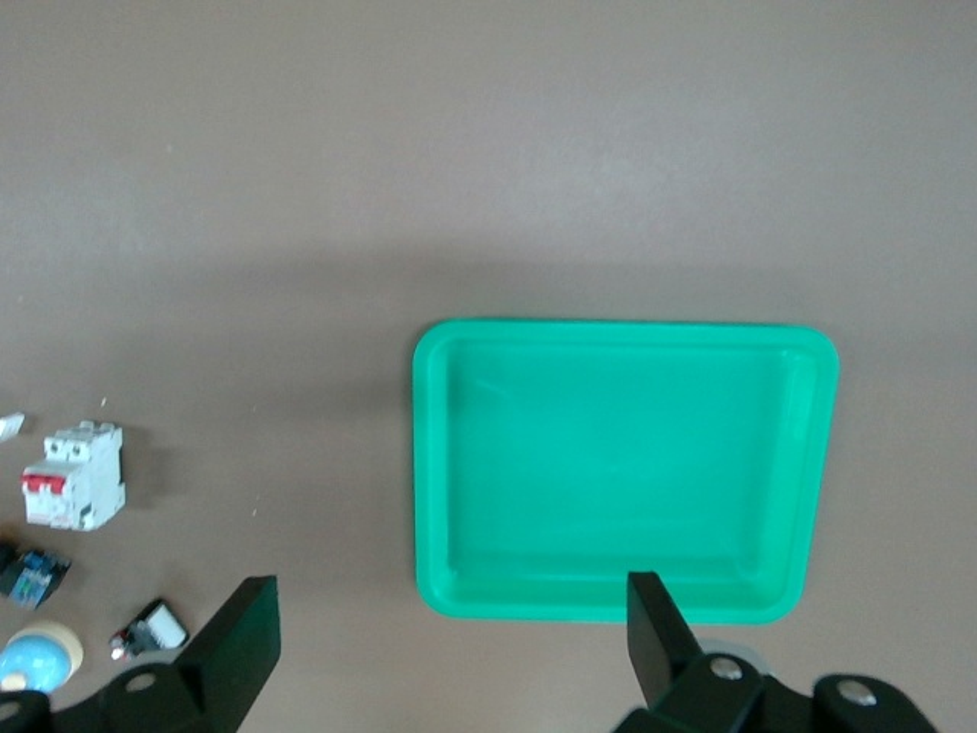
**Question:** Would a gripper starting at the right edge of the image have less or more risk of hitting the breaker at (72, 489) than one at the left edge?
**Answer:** Less

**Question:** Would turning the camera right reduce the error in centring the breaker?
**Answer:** No

